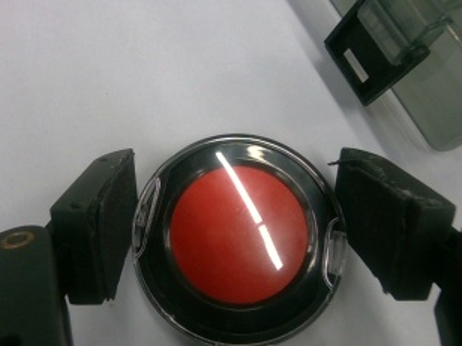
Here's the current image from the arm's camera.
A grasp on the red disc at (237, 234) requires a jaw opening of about 0.04 meters.
